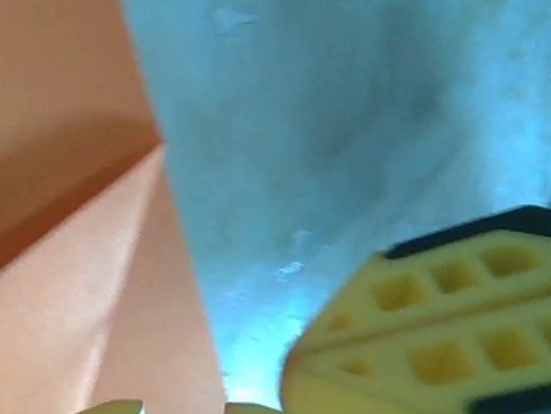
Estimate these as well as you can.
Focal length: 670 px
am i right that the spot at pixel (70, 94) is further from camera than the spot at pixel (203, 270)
No
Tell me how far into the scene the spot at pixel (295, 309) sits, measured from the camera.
Approximately 20.7 cm
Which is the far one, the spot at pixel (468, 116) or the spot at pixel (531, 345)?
The spot at pixel (468, 116)
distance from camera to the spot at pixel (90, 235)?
Approximately 13.2 cm
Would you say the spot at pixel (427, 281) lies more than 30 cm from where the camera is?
No
